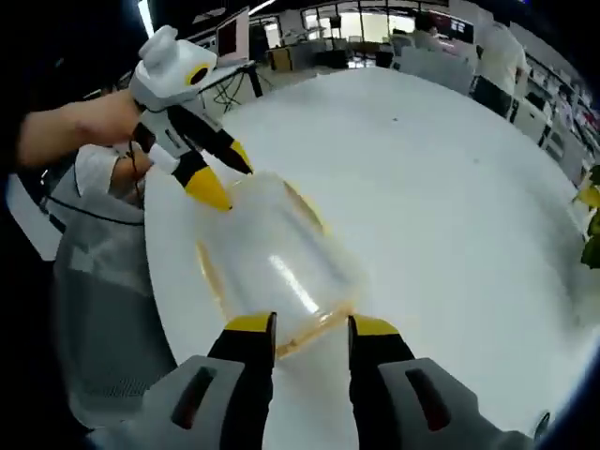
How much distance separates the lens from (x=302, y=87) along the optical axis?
2.016ft

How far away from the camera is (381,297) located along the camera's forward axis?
0.19 metres

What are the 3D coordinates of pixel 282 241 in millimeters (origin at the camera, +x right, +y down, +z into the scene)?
(-31, 16, 249)

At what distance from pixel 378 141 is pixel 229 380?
0.40 metres

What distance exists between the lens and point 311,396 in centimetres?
14.4

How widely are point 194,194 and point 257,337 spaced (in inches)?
5.55

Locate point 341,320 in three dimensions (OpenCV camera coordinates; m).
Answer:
(0.035, 0.094, 0.186)

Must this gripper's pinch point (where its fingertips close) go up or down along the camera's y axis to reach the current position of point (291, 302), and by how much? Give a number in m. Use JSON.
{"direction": "down", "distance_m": 0.024}

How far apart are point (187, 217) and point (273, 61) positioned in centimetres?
537.4

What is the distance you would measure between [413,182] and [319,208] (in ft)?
0.51

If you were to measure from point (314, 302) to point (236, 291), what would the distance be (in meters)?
0.09

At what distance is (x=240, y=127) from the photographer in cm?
47.4

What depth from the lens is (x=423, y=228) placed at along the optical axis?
0.748ft

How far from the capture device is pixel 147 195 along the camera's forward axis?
383 mm

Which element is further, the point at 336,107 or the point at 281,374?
the point at 336,107

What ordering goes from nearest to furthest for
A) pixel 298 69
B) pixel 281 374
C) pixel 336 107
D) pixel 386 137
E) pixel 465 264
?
pixel 281 374 → pixel 465 264 → pixel 386 137 → pixel 336 107 → pixel 298 69

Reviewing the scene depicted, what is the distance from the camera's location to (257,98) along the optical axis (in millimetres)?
612

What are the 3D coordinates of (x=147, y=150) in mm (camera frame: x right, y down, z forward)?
(-148, -72, 129)

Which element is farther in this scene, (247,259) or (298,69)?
(298,69)

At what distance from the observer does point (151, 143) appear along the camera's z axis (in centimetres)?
12.3

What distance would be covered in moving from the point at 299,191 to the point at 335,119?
0.25m

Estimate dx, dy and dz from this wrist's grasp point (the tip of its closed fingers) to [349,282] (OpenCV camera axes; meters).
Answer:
(0.034, 0.004, 0.080)

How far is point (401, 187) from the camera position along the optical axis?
0.884 feet

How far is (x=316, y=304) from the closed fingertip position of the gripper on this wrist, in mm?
76

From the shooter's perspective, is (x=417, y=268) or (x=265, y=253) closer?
(x=417, y=268)

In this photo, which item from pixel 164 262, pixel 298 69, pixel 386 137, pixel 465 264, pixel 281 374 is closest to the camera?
pixel 281 374

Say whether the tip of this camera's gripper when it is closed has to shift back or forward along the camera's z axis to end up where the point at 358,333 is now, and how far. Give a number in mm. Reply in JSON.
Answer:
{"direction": "back", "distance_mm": 42}
